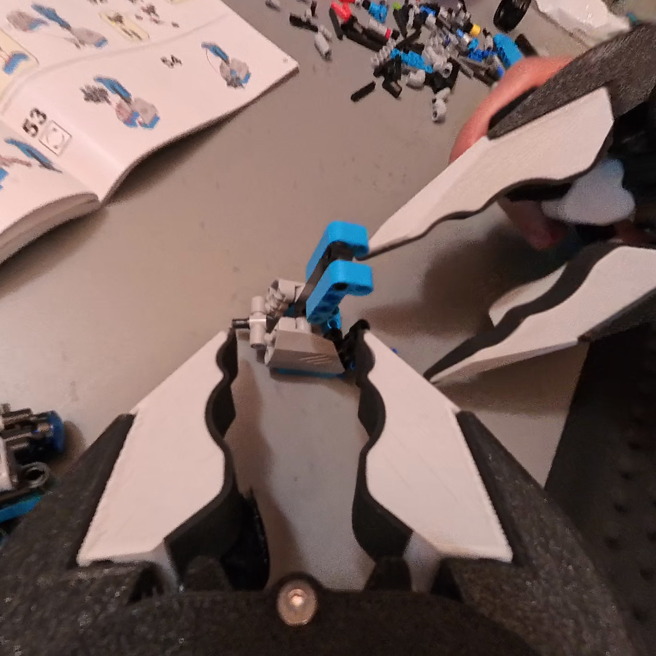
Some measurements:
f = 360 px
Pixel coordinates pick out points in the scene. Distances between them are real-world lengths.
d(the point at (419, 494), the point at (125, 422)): 7 centimetres
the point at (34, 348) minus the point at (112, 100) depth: -5 centimetres
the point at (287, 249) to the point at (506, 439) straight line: 17 centimetres
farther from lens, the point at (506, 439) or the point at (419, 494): the point at (506, 439)
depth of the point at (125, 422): 8 centimetres
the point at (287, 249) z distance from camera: 21 centimetres
